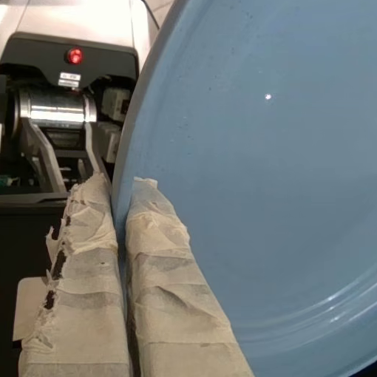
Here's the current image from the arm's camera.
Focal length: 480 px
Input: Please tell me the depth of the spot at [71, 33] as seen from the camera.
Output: roughly 867 millimetres
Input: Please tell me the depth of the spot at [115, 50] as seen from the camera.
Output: roughly 923 millimetres
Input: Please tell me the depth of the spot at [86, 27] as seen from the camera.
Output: roughly 886 millimetres
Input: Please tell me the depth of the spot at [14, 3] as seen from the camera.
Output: roughly 803 millimetres
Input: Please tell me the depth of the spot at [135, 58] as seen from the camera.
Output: roughly 959 millimetres
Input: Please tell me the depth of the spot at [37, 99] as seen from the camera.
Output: roughly 909 millimetres
